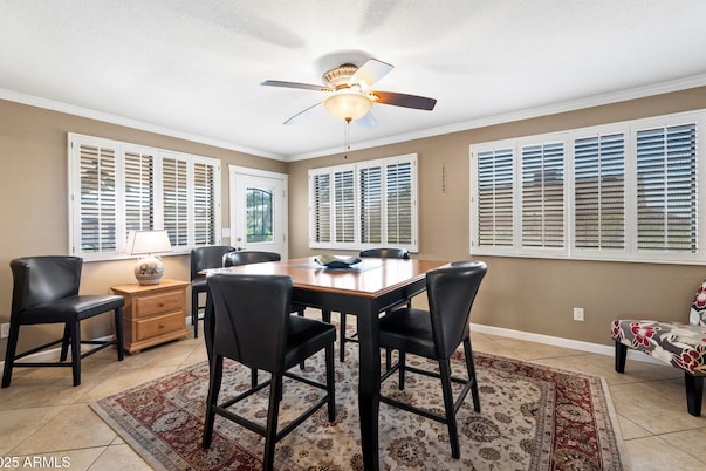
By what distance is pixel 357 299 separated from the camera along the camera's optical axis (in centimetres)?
146

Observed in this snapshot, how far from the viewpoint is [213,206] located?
4.33m

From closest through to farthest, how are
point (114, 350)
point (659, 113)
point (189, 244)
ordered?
1. point (659, 113)
2. point (114, 350)
3. point (189, 244)

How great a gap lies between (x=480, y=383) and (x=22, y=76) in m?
4.20

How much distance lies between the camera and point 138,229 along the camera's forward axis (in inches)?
142

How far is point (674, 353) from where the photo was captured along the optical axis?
80.8 inches

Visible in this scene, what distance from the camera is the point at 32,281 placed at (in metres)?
2.61

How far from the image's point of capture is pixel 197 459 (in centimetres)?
166

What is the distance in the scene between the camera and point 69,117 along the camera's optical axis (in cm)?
315

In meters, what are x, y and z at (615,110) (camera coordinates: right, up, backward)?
(2.40, 1.14, -2.87)

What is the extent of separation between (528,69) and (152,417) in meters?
3.54

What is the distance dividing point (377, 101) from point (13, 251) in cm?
333

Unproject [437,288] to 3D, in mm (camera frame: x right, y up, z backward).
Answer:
(409, -258, -1539)

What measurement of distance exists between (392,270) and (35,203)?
10.7ft

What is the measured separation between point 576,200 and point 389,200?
2069 mm

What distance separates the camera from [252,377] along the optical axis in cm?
229

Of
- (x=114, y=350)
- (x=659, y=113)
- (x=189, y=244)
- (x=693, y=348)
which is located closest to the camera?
(x=693, y=348)

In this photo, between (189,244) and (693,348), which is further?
(189,244)

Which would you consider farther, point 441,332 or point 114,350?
point 114,350

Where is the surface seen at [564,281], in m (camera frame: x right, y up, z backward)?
(2.10, -0.46, -3.13)

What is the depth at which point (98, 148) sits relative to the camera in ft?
10.9

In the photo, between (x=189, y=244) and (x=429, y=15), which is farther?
(x=189, y=244)

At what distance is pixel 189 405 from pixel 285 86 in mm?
2163
